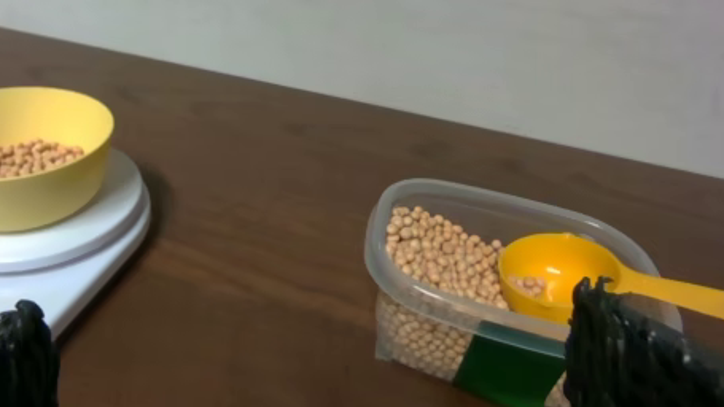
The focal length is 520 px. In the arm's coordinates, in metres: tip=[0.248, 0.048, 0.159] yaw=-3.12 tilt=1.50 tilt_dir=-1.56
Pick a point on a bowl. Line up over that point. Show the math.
Bowl: pixel (2, 155)
Going straight down, the gripper lands: below the image
Offset right in the image ~ -0.186 m
Offset up in the image ~ 0.232 m
Image right, in the arm's axes = (cos(yaw), sin(yaw)) = (cos(-3.12), sin(-3.12)) = (-1.000, -0.022)
Image up, in the arm's axes = (-sin(yaw), cos(yaw)) = (0.022, -1.000)
Move = offset right * image right + offset up * image up = -0.186 * (-1.000, -0.022) + 0.232 * (0.022, -1.000) = (0.191, -0.228) m
Goal = tip + move = (0.248, 0.048) + (0.191, -0.228) = (0.439, -0.180) m
Distance to move = sqrt(0.191**2 + (-0.228)**2) = 0.297 m
Already lined up (within 0.02 m)? 0.297 >= 0.02, so no
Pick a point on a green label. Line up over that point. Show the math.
Green label: pixel (511, 369)
Going straight down, the gripper lands: below the image
Offset right in the image ~ 0.125 m
Offset up in the image ~ 0.116 m
Image right, in the arm's axes = (cos(yaw), sin(yaw)) = (cos(-3.12), sin(-3.12)) = (-1.000, -0.022)
Image up, in the arm's axes = (-sin(yaw), cos(yaw)) = (0.022, -1.000)
Move = offset right * image right + offset up * image up = 0.125 * (-1.000, -0.022) + 0.116 * (0.022, -1.000) = (-0.122, -0.119) m
Goal = tip + move = (0.248, 0.048) + (-0.122, -0.119) = (0.126, -0.071) m
Distance to move = sqrt((-0.122)**2 + (-0.119)**2) = 0.170 m
Already lined up (within 0.02 m)? 0.170 >= 0.02, so no
